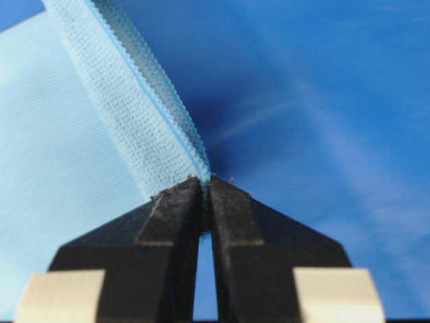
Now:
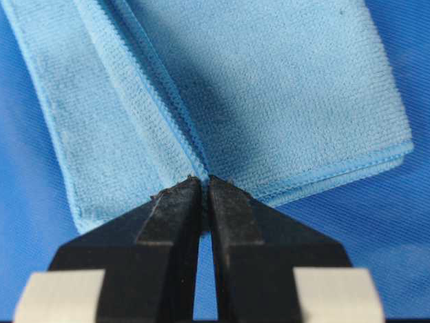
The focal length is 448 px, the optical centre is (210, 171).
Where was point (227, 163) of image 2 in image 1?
out of view
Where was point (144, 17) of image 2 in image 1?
out of view
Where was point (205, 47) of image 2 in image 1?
out of view
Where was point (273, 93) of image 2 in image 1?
out of view
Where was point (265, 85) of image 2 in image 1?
out of view
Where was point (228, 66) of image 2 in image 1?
out of view
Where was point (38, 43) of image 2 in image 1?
out of view
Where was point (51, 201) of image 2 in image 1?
out of view
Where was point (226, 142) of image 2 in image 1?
out of view
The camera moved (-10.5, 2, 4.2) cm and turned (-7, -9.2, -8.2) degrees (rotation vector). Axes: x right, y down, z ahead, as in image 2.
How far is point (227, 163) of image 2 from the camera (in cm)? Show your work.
In image 1: out of view, so can't triangulate
Estimated depth ≈ 18.2 cm
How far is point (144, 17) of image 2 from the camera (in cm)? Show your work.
In image 1: out of view, so can't triangulate
Estimated depth ≈ 18.6 cm
